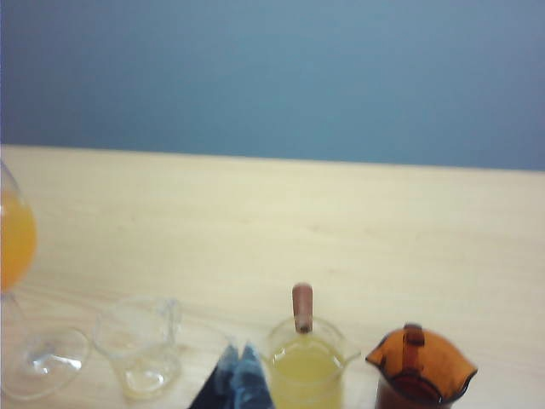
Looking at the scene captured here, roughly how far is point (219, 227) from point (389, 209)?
234mm

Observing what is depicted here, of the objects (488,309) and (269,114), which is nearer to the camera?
(488,309)

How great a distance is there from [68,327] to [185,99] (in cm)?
41.7

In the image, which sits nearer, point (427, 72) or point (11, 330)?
point (11, 330)

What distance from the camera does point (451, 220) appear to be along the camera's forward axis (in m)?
0.51

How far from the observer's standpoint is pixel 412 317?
372mm

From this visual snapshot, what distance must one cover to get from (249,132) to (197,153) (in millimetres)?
113

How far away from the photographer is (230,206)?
1.827ft

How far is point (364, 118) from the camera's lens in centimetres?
62.1

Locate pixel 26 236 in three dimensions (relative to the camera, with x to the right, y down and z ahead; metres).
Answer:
(-0.177, 0.023, 0.275)

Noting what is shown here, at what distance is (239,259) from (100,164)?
388 mm

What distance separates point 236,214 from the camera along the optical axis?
1.767 ft

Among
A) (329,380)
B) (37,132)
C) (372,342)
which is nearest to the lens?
(329,380)

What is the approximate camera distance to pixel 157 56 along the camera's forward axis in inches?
25.15

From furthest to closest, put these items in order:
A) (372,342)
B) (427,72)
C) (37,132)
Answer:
(37,132)
(427,72)
(372,342)

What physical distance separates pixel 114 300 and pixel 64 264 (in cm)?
10.2

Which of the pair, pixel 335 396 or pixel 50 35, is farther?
pixel 50 35

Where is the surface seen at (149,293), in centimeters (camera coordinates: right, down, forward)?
(-13.6, 9.6, 41.4)

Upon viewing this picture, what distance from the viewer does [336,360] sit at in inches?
12.13

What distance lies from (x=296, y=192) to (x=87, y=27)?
0.44 metres

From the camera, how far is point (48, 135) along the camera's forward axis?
30.15 inches

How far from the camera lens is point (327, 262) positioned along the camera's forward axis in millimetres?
445

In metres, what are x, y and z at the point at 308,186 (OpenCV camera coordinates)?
(0.048, -0.026, 0.598)
